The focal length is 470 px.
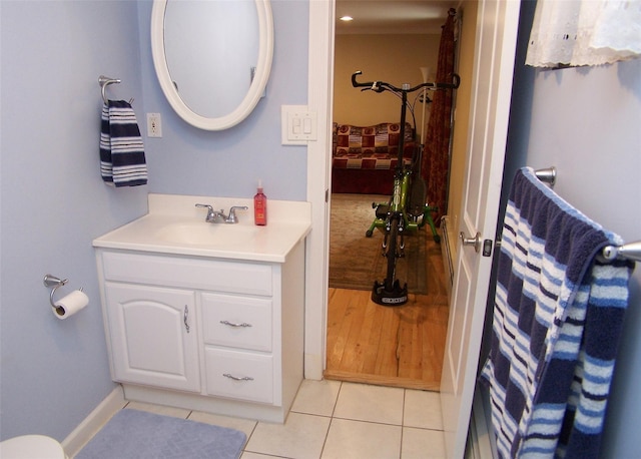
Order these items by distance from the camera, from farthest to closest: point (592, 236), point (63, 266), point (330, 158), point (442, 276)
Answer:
point (442, 276)
point (330, 158)
point (63, 266)
point (592, 236)

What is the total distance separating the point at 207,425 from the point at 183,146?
48.6 inches

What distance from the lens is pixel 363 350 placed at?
258cm

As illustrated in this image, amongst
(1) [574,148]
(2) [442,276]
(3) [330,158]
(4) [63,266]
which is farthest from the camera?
(2) [442,276]

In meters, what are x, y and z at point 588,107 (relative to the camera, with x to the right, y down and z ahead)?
(0.55, -0.25, 0.96)

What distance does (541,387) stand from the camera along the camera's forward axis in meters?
0.77

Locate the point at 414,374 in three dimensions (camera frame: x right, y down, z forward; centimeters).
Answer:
(47, 73, 237)

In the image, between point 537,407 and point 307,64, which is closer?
point 537,407

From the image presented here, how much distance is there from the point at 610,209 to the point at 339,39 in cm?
687

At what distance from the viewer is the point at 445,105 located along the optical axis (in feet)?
15.7

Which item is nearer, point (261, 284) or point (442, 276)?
point (261, 284)

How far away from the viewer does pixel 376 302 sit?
318 cm

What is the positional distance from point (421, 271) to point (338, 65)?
447cm

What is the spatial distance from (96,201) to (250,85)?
2.60 feet

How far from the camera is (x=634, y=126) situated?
2.50 feet

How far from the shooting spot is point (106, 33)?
73.7 inches

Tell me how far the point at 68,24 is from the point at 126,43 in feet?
1.14

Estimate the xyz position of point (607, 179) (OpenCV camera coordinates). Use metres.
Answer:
(0.53, -0.09, 0.86)

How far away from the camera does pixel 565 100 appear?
1.10m

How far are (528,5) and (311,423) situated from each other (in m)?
1.77

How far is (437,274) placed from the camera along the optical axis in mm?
3777

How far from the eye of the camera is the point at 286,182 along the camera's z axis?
6.91 feet

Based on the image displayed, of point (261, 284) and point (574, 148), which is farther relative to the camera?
point (261, 284)
